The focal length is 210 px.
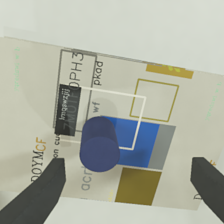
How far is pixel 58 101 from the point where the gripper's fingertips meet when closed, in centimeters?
7.4

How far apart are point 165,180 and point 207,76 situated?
0.333 ft

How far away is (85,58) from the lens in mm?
155

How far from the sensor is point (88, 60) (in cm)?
15.6

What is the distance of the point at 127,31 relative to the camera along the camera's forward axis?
0.168 metres

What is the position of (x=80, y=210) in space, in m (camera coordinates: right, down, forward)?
(-0.035, 0.107, 0.226)

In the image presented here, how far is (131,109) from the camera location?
173 millimetres

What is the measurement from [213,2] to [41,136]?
0.571 ft

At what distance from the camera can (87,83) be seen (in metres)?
0.162

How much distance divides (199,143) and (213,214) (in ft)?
0.366

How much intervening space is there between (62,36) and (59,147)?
92 mm

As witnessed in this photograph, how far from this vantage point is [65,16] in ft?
0.524

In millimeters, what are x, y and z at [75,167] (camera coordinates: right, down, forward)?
(-33, 50, 187)

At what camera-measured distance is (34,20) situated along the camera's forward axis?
159 mm

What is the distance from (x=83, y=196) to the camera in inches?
7.82

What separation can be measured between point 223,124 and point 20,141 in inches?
6.84

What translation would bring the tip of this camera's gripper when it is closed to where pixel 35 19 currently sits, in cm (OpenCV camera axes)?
(-6.9, -11.3, 0.7)

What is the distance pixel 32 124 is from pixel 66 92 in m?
0.040

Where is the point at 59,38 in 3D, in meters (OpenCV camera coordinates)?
(-0.042, -0.058, 0.165)

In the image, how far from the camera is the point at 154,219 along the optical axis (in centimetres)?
23.9
